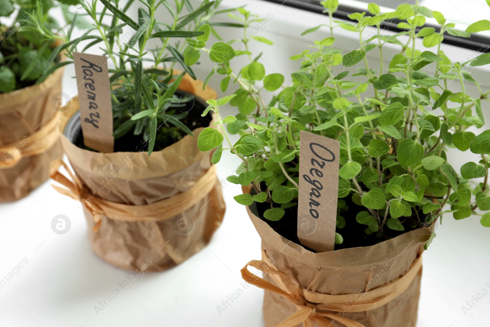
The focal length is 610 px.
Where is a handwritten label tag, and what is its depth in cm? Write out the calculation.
Location: (318, 191)
Endpoints: (318, 135), (318, 252)
Span in pixels = 252 − 135 = 117 px
Actual span ≈ 6.8 cm
Depth = focal length × actual span ÷ span in pixels = 610 × 6.8 ÷ 117 = 35.5 cm
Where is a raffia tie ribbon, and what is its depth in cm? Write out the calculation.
Location: (132, 210)
Endpoints: (52, 185), (205, 195)
Span in pixels = √((205 − 52)² + (195 − 185)²) = 153 px
Actual span ≈ 11.8 cm
Depth = focal length × actual span ÷ span in pixels = 610 × 11.8 ÷ 153 = 47.0 cm
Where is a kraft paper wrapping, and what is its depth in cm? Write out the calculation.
Location: (146, 192)
Endpoints: (77, 99), (163, 269)
Span in pixels = √((163 − 77)² + (269 − 99)²) = 191 px
Actual span ≈ 14.8 cm
Depth = focal length × actual span ÷ span in pixels = 610 × 14.8 ÷ 191 = 47.3 cm
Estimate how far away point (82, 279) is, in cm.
49.5
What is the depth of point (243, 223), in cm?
54.4
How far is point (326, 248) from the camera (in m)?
0.379
